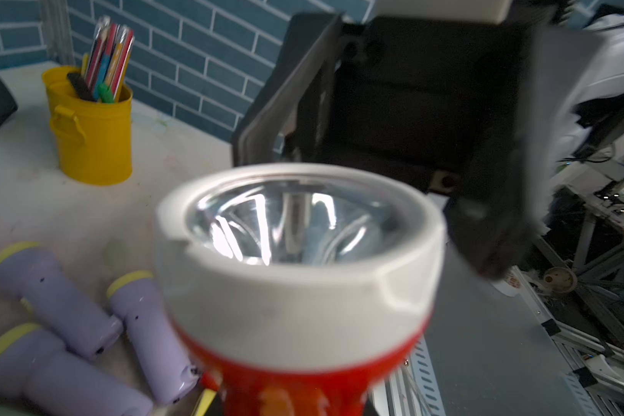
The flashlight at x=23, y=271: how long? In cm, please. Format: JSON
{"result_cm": 12.6}
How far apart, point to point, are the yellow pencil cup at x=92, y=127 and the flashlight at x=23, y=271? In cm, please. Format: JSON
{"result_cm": 17.8}
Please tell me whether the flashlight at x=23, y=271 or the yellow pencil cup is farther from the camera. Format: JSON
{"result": "yellow pencil cup"}
